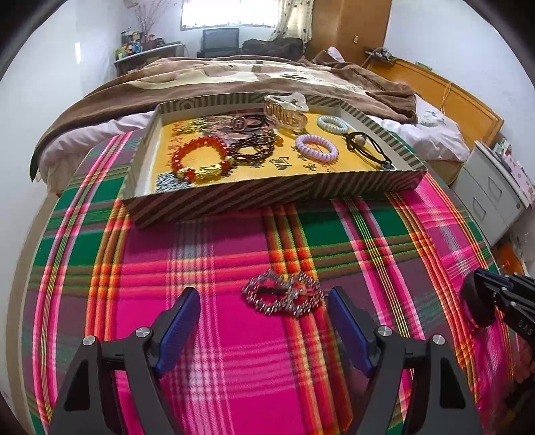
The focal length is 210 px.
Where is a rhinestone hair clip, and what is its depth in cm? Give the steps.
Location: (284, 297)
Endpoints: (281, 314), (284, 276)
Apparent size = √((284 - 281)² + (314 - 276)²) = 38 px
Real size ≈ 2.4 cm
Depth = focal length · real size / apparent size = 210 · 2.4 / 38 = 13.3 cm
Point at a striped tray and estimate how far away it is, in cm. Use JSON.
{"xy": [268, 196], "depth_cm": 15.7}
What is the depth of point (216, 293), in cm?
12.3
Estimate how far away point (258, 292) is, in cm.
12.5
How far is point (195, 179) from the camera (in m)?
0.18
